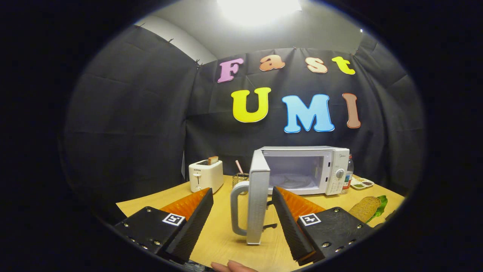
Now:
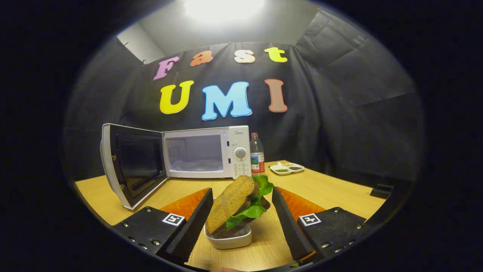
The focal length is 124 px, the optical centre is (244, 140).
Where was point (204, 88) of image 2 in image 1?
[284, 98]
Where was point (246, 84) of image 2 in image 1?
[327, 97]
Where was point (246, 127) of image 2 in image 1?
[347, 150]
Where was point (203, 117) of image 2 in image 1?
[286, 129]
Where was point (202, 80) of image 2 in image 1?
[278, 88]
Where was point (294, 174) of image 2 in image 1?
[366, 189]
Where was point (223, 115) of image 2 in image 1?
[307, 129]
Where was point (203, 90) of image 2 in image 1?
[283, 99]
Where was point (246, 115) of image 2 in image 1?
[329, 131]
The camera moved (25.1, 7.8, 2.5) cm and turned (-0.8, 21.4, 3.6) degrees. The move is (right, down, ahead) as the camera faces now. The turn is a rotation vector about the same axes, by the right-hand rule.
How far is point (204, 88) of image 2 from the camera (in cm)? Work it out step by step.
Match in image 1: (284, 98)
Lens distortion: too large to triangulate
Depth by eye ≈ 80.1 cm
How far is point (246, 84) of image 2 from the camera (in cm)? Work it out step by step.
Match in image 1: (327, 97)
Lens distortion: too large to triangulate
Depth by eye ≈ 80.5 cm
